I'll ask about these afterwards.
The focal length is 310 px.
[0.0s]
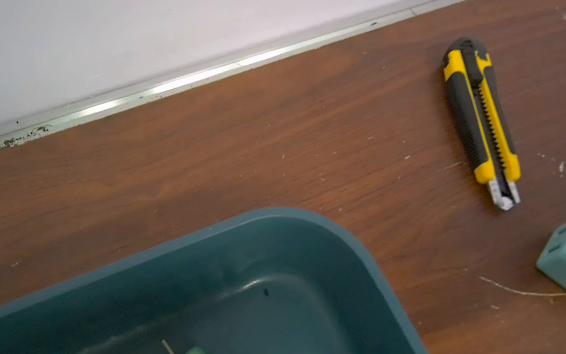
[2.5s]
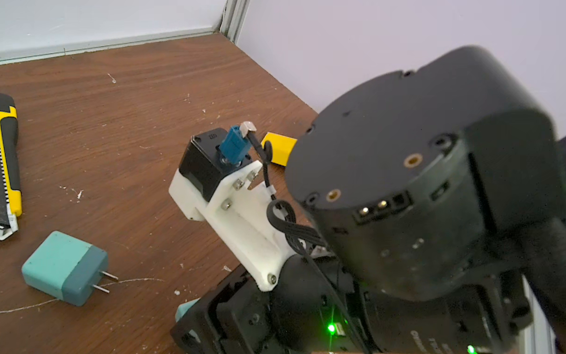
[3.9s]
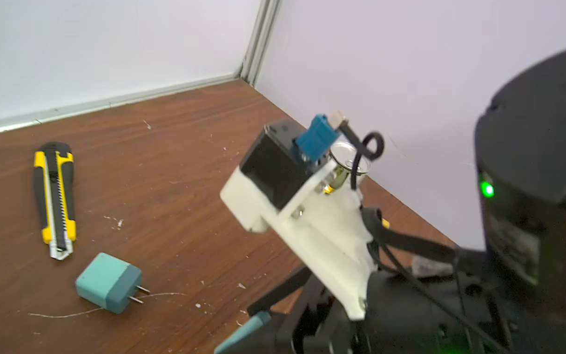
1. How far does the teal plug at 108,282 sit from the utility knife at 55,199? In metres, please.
0.121 m
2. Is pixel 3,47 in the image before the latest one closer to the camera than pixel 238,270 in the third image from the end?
No
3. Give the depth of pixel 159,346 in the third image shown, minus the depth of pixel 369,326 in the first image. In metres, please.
0.110 m
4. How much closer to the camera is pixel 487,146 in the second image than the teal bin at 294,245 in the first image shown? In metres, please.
0.095 m
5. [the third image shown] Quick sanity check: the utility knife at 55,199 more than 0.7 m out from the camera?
No
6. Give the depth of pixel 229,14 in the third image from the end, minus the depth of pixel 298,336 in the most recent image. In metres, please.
0.162 m
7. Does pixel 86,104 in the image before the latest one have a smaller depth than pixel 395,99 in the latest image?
Yes
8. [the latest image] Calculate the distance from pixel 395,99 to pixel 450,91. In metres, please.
0.090 m
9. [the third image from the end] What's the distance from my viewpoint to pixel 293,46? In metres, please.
0.335 m
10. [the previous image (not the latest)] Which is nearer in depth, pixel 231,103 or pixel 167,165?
Pixel 167,165
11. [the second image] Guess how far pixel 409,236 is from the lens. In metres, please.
0.085 m
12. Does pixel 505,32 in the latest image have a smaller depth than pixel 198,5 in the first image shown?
No
